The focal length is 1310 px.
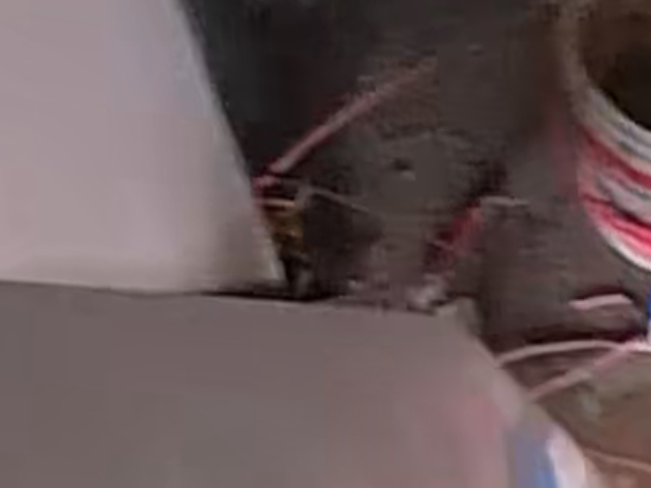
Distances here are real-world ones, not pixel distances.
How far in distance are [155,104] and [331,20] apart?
25.21 inches

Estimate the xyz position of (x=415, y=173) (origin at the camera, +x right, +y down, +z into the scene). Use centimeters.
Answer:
(12.4, -9.7, 180.1)

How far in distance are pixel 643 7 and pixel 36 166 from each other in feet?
2.665

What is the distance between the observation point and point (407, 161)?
1.801 m

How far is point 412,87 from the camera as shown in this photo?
1.769 meters

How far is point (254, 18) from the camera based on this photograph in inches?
71.40

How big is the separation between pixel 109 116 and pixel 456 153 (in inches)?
27.84

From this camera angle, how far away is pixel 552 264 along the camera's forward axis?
5.255 ft

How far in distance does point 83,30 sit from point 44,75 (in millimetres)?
62

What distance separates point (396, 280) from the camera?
162.5 cm

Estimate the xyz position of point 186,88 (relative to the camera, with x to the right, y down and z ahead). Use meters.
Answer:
(-0.124, -0.141, 1.208)

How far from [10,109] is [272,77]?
70.1cm

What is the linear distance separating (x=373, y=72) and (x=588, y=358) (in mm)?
512

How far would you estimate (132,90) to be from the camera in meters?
1.185

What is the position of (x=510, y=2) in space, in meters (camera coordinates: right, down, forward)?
(0.250, -0.330, 1.757)

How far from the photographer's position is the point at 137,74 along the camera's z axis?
1173 mm

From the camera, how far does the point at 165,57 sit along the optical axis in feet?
3.858

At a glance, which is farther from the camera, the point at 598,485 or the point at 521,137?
the point at 521,137

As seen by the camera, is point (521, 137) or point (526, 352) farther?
point (521, 137)

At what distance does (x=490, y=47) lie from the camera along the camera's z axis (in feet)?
5.775
